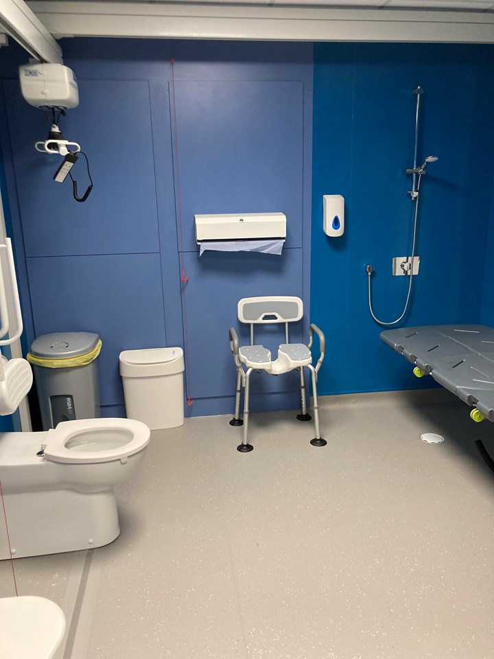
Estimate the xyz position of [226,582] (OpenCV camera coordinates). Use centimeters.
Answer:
(-8, 98, 207)

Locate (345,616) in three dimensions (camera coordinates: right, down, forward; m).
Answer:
(0.35, 1.02, 1.89)

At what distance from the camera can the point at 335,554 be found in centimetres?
221

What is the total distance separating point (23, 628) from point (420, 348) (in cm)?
237

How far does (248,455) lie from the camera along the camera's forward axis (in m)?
3.03

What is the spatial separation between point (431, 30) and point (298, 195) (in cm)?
114

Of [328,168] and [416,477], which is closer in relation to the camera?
[416,477]

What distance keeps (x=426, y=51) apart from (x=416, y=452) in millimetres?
2383

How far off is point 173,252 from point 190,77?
100 centimetres

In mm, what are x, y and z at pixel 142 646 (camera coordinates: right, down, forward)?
(-351, 1063, 1781)

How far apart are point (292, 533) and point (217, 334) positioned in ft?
4.67

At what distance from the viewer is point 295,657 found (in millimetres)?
1729

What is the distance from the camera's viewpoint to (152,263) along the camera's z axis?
3236 millimetres

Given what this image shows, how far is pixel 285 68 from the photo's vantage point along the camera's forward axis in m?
3.08

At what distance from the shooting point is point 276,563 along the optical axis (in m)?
2.17

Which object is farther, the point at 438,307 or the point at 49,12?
the point at 438,307

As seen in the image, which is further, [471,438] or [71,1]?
[471,438]

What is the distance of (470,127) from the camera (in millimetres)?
3381

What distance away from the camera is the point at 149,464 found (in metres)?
2.96

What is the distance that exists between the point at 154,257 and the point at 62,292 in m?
0.58

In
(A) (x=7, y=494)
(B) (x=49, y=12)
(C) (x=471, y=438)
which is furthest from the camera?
(C) (x=471, y=438)

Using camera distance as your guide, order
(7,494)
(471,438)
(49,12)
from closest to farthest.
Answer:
1. (7,494)
2. (49,12)
3. (471,438)

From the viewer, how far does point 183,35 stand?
2.79 meters
